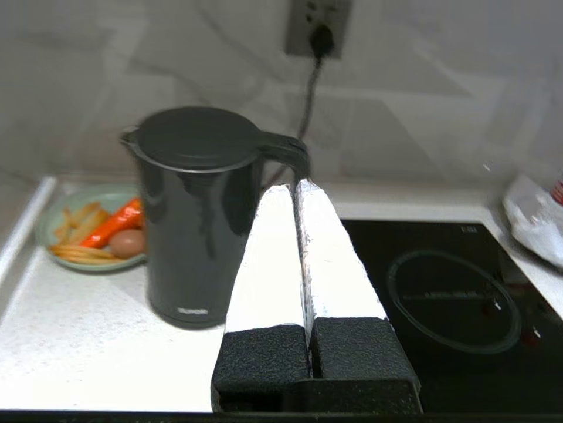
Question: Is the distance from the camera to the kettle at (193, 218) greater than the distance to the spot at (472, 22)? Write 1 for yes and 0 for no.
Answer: 0

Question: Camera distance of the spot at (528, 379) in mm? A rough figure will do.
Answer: 488

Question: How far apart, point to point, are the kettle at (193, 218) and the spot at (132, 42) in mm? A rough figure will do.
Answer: 312

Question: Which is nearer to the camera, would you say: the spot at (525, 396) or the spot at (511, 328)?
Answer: spot at (525, 396)

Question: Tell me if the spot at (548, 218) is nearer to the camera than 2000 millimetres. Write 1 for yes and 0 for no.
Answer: 1

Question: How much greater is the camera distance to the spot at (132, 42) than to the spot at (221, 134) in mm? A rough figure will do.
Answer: 135

